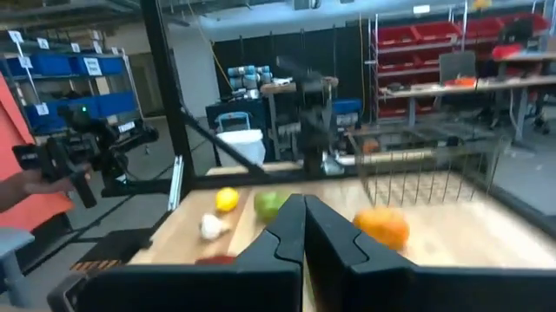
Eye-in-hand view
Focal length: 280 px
Q1. Estimate how far from the lens the point at (264, 89) is.
A1. Approximately 8.8 ft.

Q2. Report the depth difference of the point at (440, 88) with respect to the point at (451, 205).
A2. Approximately 8.0 ft.

Q3. distance camera the point at (211, 115)
A3. Approximately 9.0 ft.

Q4. So how far away from us is the point at (103, 82) in this picture?
A4. Approximately 13.4 ft.

Q5. Does the point at (49, 223) lie farther from the camera than the point at (16, 32)?
A5. No.

